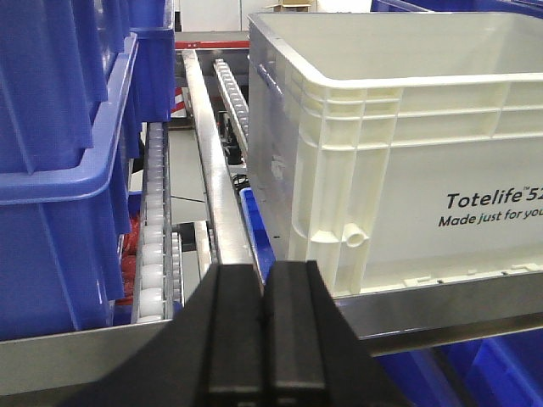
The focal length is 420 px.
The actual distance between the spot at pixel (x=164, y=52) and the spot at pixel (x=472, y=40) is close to 48.5 centimetres.
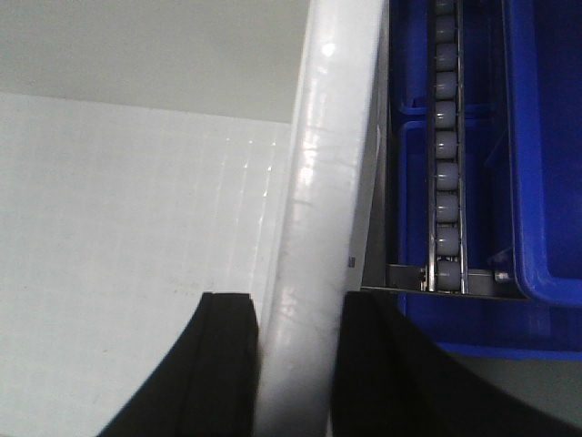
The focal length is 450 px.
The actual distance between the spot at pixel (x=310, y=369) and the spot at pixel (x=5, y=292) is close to 34.0 centimetres.
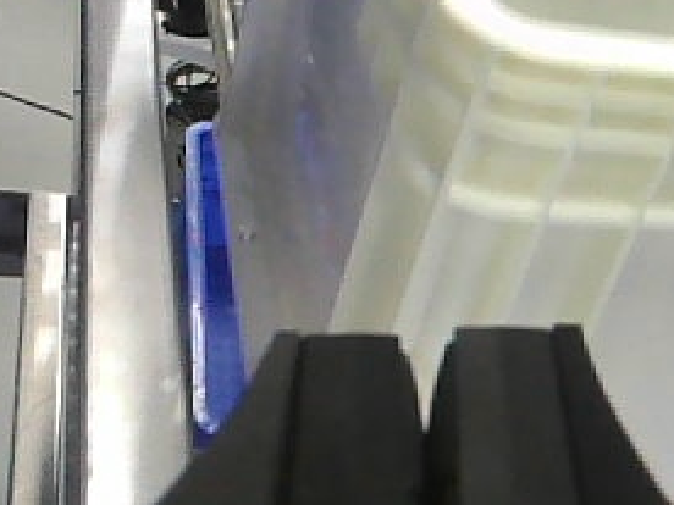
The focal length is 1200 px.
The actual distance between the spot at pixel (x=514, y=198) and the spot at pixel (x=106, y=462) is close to 16.6 centimetres.
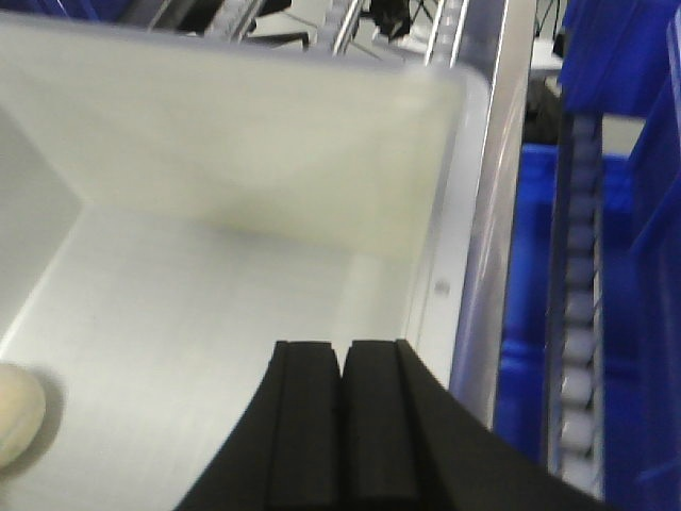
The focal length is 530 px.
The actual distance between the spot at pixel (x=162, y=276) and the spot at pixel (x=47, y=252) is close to 10.8 centimetres.
